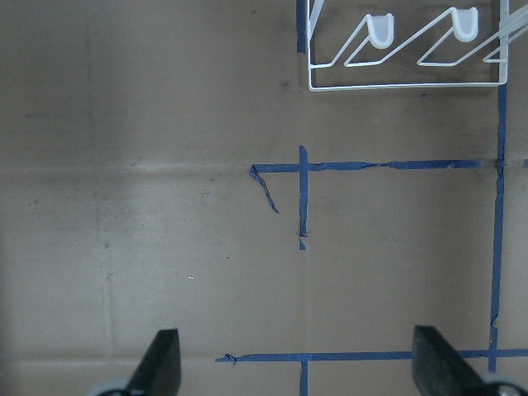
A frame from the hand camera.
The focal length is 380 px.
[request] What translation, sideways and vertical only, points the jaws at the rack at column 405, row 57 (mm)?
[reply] Right: 151 mm, up: 190 mm
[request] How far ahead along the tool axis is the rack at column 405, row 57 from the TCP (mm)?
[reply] 314 mm
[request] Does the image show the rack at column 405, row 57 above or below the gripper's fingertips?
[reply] Above
